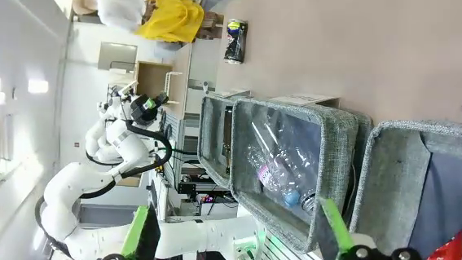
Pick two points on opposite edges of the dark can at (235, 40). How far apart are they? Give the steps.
Physical size ≈ 13.0 cm
Edge pixels: (233, 62), (238, 19)
Apparent size = √((238 − 233)² + (62 − 19)²) = 43 px
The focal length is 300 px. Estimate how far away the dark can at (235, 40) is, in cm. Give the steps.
Distance from the camera = focal length × physical size ÷ apparent size = 300 × 13.0 ÷ 43 = 90.7 cm
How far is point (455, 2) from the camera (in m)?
0.26
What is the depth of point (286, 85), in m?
0.64
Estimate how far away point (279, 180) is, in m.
0.61
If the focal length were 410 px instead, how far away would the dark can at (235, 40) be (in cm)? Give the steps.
Distance from the camera = focal length × physical size ÷ apparent size = 410 × 13.0 ÷ 43 = 124.0 cm
